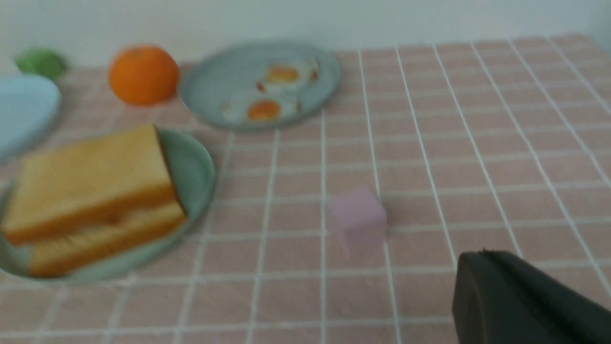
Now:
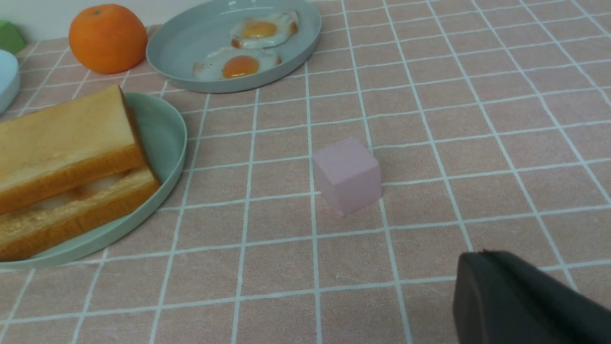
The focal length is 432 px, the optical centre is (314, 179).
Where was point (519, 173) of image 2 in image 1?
[512, 226]
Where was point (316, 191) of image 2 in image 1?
[327, 232]
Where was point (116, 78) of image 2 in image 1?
[149, 111]
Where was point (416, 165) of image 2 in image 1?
[419, 213]
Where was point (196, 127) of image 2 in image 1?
[220, 164]
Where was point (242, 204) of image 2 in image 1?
[259, 239]
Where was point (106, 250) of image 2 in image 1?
[132, 273]
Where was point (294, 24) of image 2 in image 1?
[314, 71]
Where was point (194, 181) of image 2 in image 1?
[216, 214]
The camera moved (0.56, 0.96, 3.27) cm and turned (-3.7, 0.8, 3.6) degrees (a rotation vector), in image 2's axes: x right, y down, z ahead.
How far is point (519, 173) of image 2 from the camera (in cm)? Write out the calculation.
Match in image 1: (512, 226)
Lens distortion: small
Corrected for the turn = (512, 226) rotated by (3.7, -0.8, -3.6) degrees = (506, 186)
Disparity in x = 506 - 519 = -13 px
Pixels from centre = 506 - 314 = 192 px
Depth = (focal length * move right - pixels from centre * move ahead) / disparity = (432 * 0.56 - 192 * 3.27) / (-13) = (241.92 - 627.84) / (-13) = -385.92 / (-13) = 29.7 cm
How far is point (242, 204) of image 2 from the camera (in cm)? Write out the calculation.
Match in image 1: (259, 239)
Lens distortion: small
Corrected for the turn = (259, 239) rotated by (3.7, -0.8, -3.6) degrees = (256, 214)
Disparity in x = 256 - 242 = 14 px
Pixels from centre = 256 - 314 = -58 px
Depth = (focal length * move right - pixels from centre * move ahead) / disparity = (432 * 0.56 - (-58) * 3.27) / 14 = (241.92 - (-189.66)) / 14 = 431.58 / 14 = 30.8 cm
